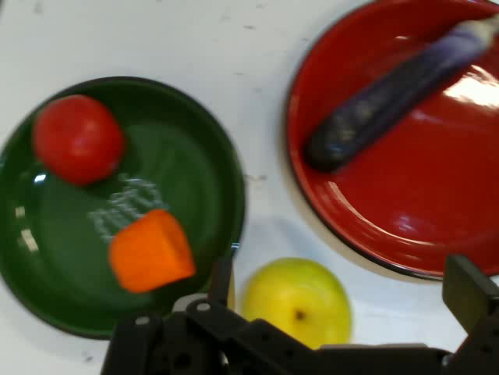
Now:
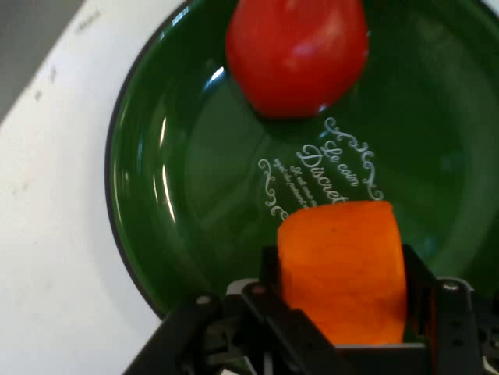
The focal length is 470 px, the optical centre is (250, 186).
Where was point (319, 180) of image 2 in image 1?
[129, 210]
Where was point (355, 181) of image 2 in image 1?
[149, 203]
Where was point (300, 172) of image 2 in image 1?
[116, 210]
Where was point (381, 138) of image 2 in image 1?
[156, 174]
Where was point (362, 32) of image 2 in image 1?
[109, 123]
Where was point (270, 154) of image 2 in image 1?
[95, 206]
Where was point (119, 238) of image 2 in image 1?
[11, 290]
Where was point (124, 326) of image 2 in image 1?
[37, 350]
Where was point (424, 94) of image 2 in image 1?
[169, 142]
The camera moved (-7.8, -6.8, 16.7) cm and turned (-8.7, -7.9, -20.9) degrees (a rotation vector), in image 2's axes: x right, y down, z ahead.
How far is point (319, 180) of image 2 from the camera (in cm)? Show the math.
Match in image 1: (129, 210)
Lens distortion: small
Without the rotation = (129, 210) rotated by (8.7, 7.9, 20.9) degrees = (206, 108)
Shift in x = 206 - 319 = -113 px
Pixels from centre = 206 - 250 = -44 px
Depth = (focal length * move right - pixels from centre * move ahead) / shift = (470 * (-7.8) - (-44) * 16.7) / (-113) = (-3666 - (-734.8)) / (-113) = -2931.2 / (-113) = 25.9 cm
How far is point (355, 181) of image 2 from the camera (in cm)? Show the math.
Match in image 1: (149, 203)
Lens distortion: small
Without the rotation = (149, 203) rotated by (8.7, 7.9, 20.9) degrees = (227, 108)
Shift in x = 227 - 355 = -128 px
Pixels from centre = 227 - 250 = -23 px
Depth = (focal length * move right - pixels from centre * move ahead) / shift = (470 * (-7.8) - (-23) * 16.7) / (-128) = (-3666 - (-384.1)) / (-128) = -3281.9 / (-128) = 25.6 cm
